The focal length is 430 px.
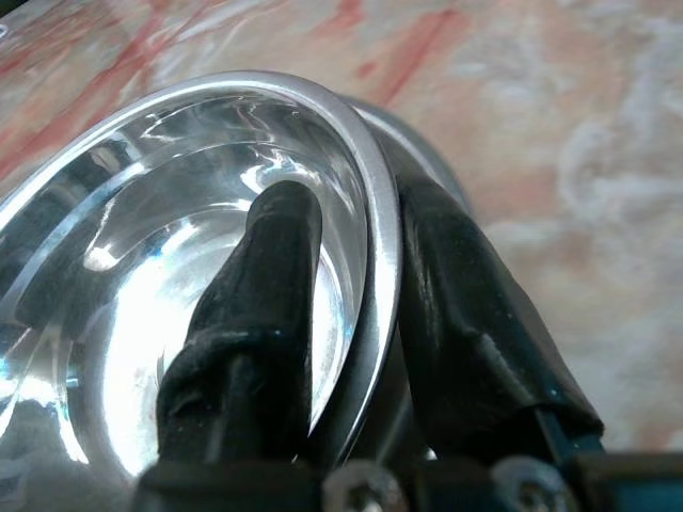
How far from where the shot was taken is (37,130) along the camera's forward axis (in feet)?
1.139

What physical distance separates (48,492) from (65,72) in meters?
0.433

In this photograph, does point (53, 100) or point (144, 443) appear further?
point (53, 100)

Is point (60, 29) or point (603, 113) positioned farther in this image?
point (60, 29)

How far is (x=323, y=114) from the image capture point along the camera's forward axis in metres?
0.110

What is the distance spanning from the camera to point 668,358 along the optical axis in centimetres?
9.9

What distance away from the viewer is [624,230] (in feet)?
0.394

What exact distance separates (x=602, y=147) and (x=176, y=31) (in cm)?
36.6

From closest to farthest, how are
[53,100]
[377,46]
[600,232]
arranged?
[600,232] < [377,46] < [53,100]

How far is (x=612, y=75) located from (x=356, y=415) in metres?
0.161

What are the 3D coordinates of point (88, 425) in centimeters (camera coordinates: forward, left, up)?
(13.5, 7.9, -5.5)

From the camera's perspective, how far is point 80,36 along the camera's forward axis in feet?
1.636

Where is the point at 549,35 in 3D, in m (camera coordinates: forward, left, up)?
(0.183, -0.090, 0.091)

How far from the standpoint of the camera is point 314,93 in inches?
4.52

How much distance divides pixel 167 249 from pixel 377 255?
0.363 feet

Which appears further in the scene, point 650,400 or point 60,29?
point 60,29

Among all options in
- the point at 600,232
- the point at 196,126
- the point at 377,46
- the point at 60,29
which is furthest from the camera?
the point at 60,29

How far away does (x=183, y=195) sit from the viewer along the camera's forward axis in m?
0.159

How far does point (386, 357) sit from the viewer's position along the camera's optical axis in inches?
2.70

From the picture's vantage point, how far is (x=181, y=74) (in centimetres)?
31.3

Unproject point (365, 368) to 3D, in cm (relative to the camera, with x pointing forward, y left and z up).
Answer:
(6.8, -0.4, -1.9)

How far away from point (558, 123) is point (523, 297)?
10.8 cm

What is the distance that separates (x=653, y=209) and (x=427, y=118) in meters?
0.089
